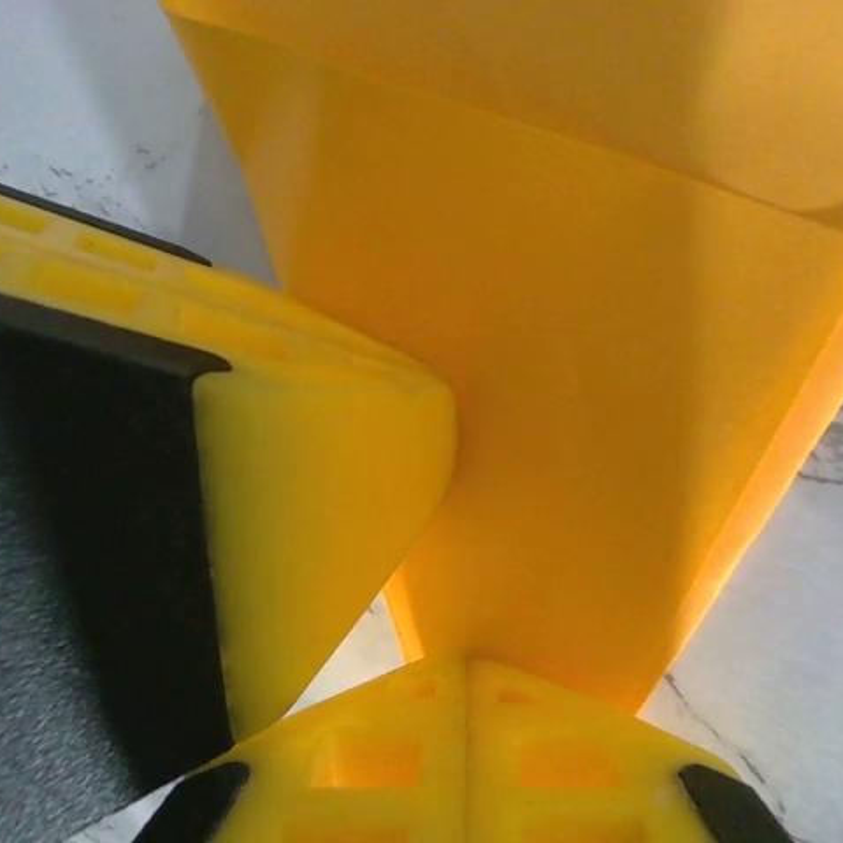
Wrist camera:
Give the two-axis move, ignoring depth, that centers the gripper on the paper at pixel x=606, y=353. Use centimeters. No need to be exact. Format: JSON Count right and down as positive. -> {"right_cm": 1, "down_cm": -5}
